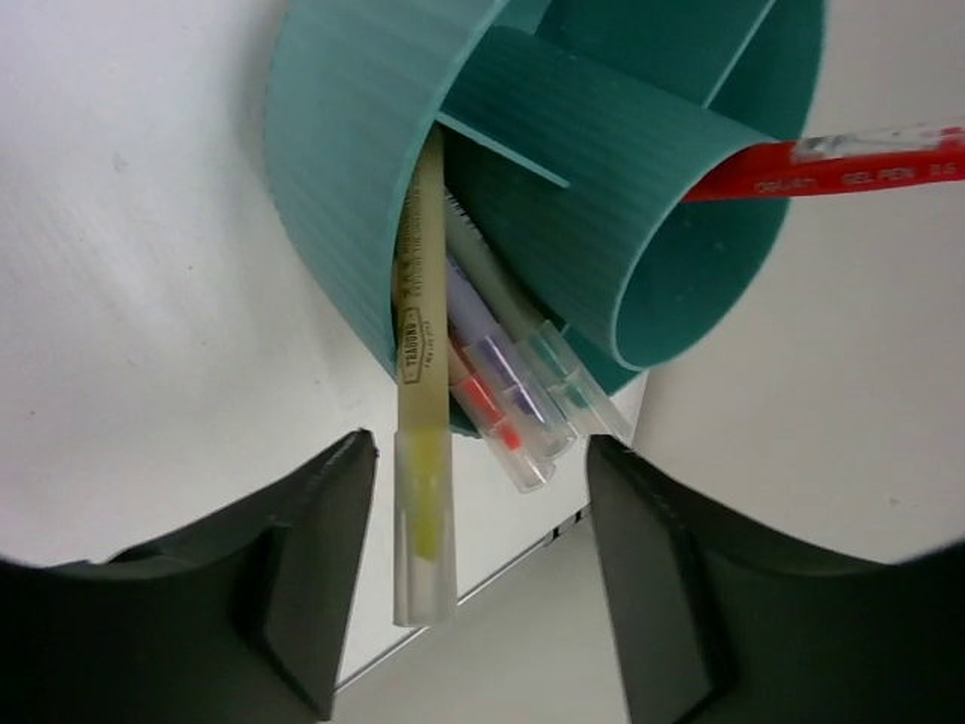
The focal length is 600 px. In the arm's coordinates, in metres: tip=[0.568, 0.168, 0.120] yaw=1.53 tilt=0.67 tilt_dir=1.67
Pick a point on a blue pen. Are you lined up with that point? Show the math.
Blue pen: at (531, 408)
Going straight down, the gripper lands at: (477, 442)
Error right in the image ≈ 0.009 m
Error up in the image ≈ 0.013 m
Image right, in the arm's axes = (cos(yaw), sin(yaw)) = (cos(1.53), sin(1.53)) = (0.041, 0.999)
Image up, in the arm's axes = (-sin(yaw), cos(yaw)) = (-0.999, 0.041)
Move = error right × image right + error up × image up = 0.009 × (0.041, 0.999) + 0.013 × (-0.999, 0.041) = (-0.013, 0.010) m
New position = tip + move = (0.568, 0.168) + (-0.013, 0.010) = (0.555, 0.178) m
Distance to move = √((-0.013)² + 0.010²) = 0.016 m
Lined up (within 0.02 m)? 0.016 < 0.02, so yes
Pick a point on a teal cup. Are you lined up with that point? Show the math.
Teal cup: at (584, 112)
Going straight down, the gripper lands at: (477, 442)
Error right in the image ≈ 0.047 m
Error up in the image ≈ 0.064 m
Image right, in the arm's axes = (cos(yaw), sin(yaw)) = (cos(1.53), sin(1.53)) = (0.041, 0.999)
Image up, in the arm's axes = (-sin(yaw), cos(yaw)) = (-0.999, 0.041)
Move = error right × image right + error up × image up = 0.047 × (0.041, 0.999) + 0.064 × (-0.999, 0.041) = (-0.062, 0.050) m
New position = tip + move = (0.568, 0.168) + (-0.062, 0.050) = (0.506, 0.218) m
Distance to move = √((-0.062)² + 0.050²) = 0.080 m
Lined up (within 0.02 m)? 0.080 ≥ 0.02, so no
